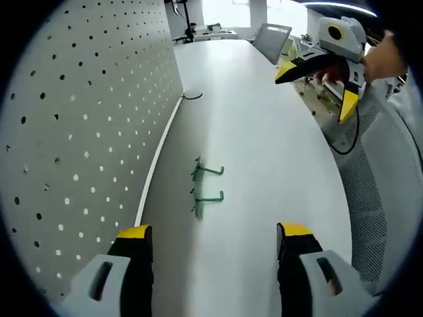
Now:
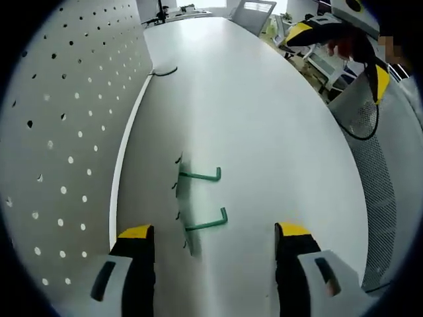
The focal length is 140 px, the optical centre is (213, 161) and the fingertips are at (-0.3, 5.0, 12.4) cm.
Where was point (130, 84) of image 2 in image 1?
[160, 102]
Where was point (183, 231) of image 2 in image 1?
[193, 200]
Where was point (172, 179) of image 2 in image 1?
[192, 170]
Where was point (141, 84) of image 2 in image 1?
[172, 107]
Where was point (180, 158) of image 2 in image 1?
[198, 158]
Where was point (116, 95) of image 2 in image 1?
[147, 109]
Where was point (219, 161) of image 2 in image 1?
[224, 162]
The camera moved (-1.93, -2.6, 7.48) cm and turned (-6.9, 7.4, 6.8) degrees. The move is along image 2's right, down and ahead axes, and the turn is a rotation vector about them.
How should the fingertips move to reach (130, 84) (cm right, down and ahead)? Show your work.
Same point in image 1: (160, 102)
Lens distortion: too large to triangulate
Depth by eye ≈ 16.4 cm
Right of the camera ≈ -12.8 cm
Down from the camera ≈ -11.9 cm
Offset = (right, down, depth) - fingertips = (-12.8, -11.9, 16.4) - (-0.3, 5.0, 12.4) = (-12.5, -16.9, 4.0) cm
Would closing now pinch that exact spot? no
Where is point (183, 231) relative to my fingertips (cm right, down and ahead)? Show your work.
Same point in image 1: (193, 200)
Lens distortion: too large to triangulate
Depth by eye ≈ 11.7 cm
Right of the camera ≈ -2.8 cm
Down from the camera ≈ 6.6 cm
Offset = (right, down, depth) - fingertips = (-2.8, 6.6, 11.7) - (-0.3, 5.0, 12.4) = (-2.5, 1.6, -0.7) cm
Would closing now pinch that exact spot? maybe
